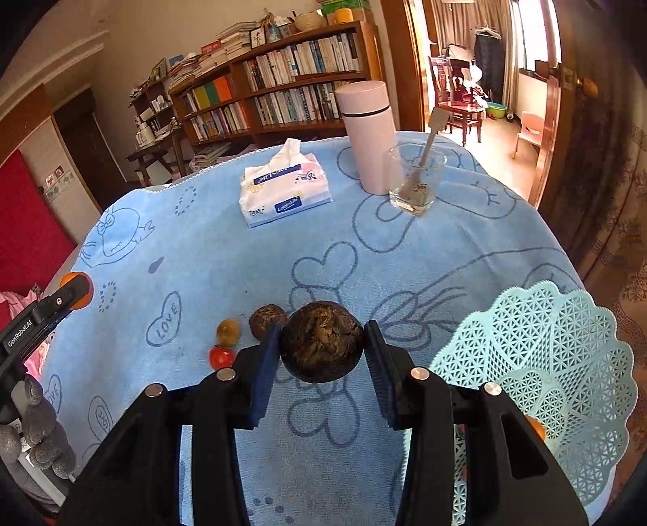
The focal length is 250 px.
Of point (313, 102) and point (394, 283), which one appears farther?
point (313, 102)

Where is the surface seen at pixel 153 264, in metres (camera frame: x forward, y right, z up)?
(0.351, -0.281, 0.002)

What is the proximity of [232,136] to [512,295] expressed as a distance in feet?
6.025

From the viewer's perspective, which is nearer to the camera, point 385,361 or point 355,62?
point 385,361

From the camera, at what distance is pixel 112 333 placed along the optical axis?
274 mm

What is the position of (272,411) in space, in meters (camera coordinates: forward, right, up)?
(0.187, -0.041, -0.127)

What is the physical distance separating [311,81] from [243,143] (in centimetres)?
85.3

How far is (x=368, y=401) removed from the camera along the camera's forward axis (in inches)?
7.01

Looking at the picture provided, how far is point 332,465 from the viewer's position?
0.149 m

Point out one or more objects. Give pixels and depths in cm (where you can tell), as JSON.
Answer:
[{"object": "light blue lattice basket", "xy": [558, 364]}, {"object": "small orange fruit", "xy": [536, 428]}, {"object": "small red fruit", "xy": [220, 357], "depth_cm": 20.9}, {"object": "yellow-brown fruit", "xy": [229, 332], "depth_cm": 22.9}, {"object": "dark brown dried fruit", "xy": [322, 342], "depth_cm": 10.6}, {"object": "tissue pack", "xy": [283, 190], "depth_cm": 32.6}]

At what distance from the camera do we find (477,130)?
2.026 m

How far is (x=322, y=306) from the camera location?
11.8cm

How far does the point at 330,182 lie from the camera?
0.384 m

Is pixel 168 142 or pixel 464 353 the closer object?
pixel 464 353

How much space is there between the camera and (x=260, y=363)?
8.3 centimetres

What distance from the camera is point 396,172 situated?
0.286 meters

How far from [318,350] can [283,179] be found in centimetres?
27.7

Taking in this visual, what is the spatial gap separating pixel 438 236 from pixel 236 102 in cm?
165.0
